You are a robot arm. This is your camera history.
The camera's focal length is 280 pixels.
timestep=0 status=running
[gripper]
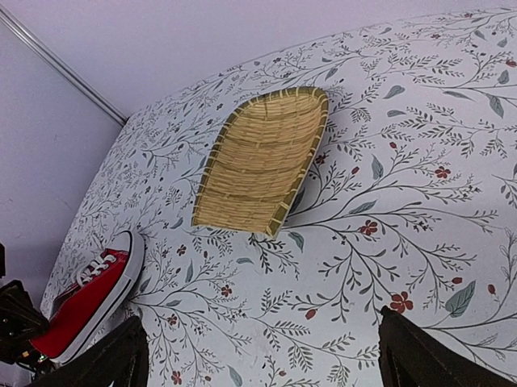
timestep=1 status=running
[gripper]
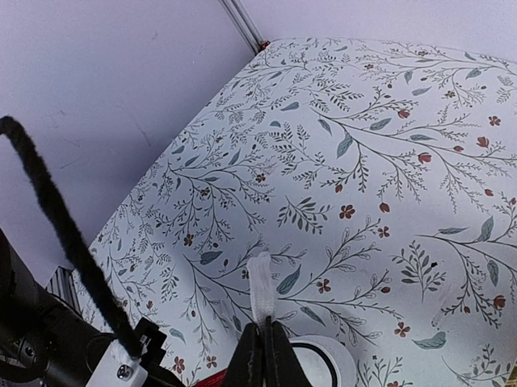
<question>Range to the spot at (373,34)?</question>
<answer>approximately 16.2 inches</answer>
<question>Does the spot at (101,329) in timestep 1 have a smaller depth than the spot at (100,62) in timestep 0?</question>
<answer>yes</answer>
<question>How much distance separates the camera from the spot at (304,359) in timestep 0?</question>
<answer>approximately 8.1 inches</answer>
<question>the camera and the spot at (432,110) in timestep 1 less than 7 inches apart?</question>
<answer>no</answer>
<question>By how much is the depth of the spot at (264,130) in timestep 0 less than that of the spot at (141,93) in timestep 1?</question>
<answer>5.6 inches</answer>
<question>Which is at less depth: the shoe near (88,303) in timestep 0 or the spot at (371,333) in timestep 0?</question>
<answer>the spot at (371,333) in timestep 0</answer>
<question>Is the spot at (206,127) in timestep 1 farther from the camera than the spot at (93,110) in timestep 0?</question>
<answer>no</answer>
